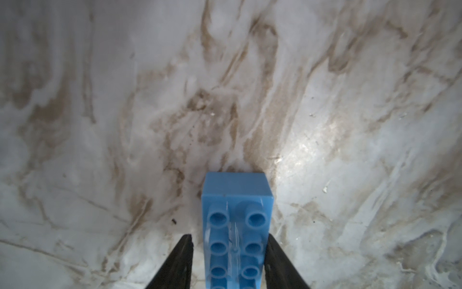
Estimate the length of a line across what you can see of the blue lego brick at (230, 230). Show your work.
True size ≈ 3.0 cm
Endpoints: (202, 230), (268, 230)
Apparent size = 268 - 202 = 66 px
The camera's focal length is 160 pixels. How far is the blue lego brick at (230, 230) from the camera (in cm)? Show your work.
Distance = focal length * true size / apparent size = 160 * 3.0 / 66 = 7.3 cm
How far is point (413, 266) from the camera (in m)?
0.114
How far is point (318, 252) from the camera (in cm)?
10.9
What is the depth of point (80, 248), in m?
0.110
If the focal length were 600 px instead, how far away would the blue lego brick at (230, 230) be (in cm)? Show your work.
Distance = focal length * true size / apparent size = 600 * 3.0 / 66 = 27.3 cm
